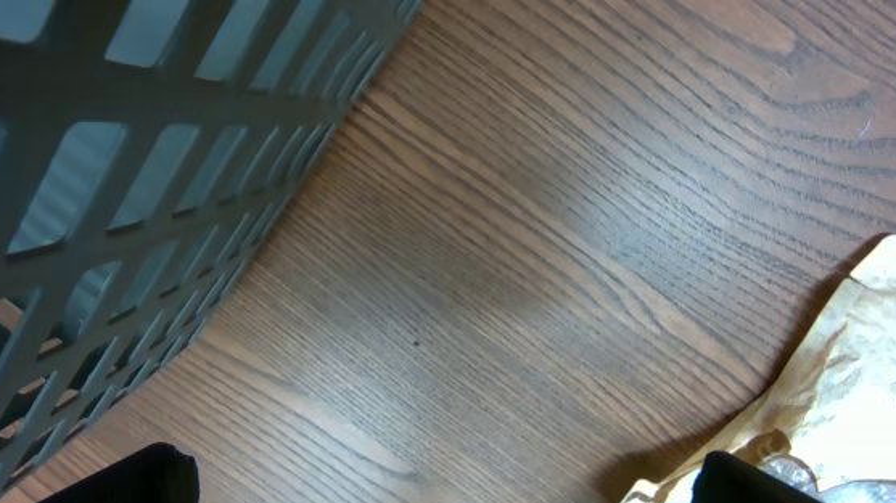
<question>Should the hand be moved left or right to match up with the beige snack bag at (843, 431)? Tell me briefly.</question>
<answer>Right, as far as I can tell.</answer>
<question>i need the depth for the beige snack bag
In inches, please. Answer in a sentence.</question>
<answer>It's about 9.1 inches away.</answer>
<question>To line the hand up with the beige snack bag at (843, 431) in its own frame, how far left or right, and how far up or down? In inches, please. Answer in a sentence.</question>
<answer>Shift 7.2 inches right and 3.4 inches down.</answer>
